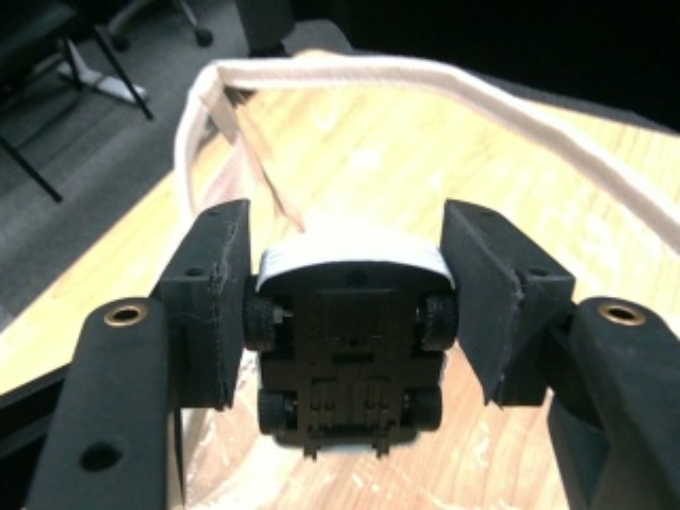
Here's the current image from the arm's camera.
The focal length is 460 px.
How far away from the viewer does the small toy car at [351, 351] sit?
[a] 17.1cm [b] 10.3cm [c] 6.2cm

b

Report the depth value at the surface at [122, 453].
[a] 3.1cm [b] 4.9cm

b

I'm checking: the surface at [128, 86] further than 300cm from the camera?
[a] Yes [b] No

b

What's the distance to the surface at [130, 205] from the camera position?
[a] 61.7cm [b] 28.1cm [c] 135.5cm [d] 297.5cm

c

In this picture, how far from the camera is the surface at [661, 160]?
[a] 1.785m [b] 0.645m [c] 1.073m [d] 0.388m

d

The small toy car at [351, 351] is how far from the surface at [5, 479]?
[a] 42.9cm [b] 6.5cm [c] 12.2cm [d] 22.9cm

b

